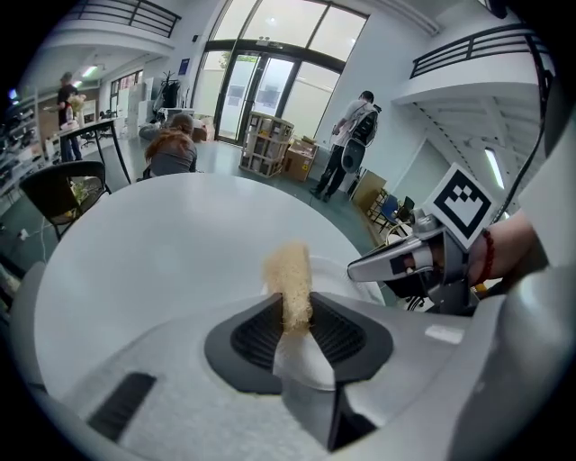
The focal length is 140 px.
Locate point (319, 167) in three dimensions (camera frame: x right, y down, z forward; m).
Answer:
(0.572, -1.341, 2.858)

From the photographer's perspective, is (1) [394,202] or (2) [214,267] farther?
(1) [394,202]

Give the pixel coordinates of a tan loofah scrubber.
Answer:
(288, 275)

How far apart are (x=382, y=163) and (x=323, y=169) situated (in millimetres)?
1690

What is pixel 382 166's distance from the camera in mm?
3044

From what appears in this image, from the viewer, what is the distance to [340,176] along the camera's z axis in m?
2.08

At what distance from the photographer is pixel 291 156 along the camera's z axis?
2361 mm

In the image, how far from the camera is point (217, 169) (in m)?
1.83

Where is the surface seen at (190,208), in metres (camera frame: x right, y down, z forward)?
(-0.172, -0.032, 0.192)

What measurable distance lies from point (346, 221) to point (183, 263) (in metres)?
2.27

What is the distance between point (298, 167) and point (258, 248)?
8.395ft

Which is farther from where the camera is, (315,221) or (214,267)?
(315,221)

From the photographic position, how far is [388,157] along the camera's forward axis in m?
2.89

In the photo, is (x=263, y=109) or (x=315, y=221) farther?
(x=263, y=109)

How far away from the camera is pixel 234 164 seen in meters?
2.19

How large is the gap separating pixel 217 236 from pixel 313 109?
3.78 metres

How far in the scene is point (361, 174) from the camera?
311.7 centimetres

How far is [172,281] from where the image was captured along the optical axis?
0.366 feet
